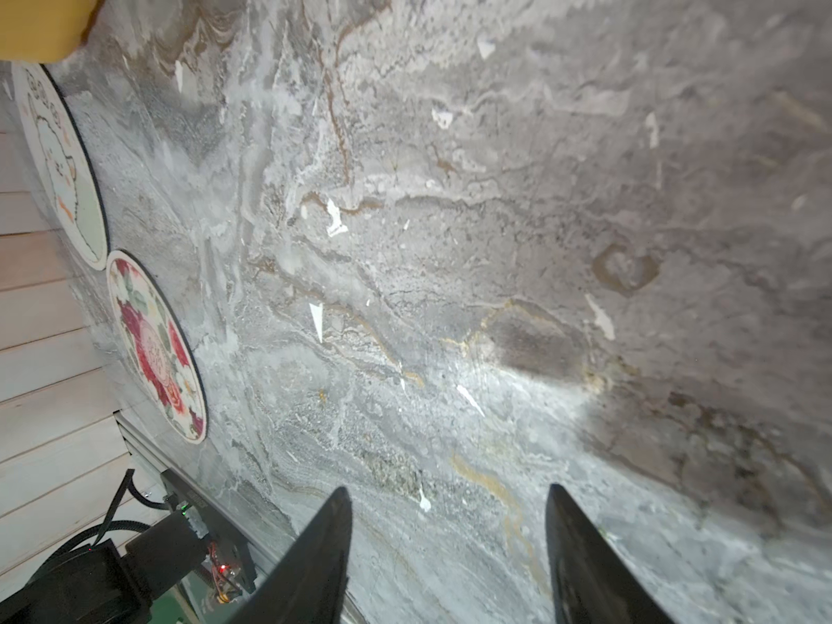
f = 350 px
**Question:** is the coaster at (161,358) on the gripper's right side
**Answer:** No

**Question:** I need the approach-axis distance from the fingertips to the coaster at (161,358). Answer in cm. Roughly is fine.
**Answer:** 20 centimetres

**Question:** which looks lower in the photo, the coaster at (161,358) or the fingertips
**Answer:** The fingertips

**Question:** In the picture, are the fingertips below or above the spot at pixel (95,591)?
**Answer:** Above

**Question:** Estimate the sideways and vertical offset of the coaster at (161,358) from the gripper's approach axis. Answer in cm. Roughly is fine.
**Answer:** Left 27 centimetres; down 9 centimetres

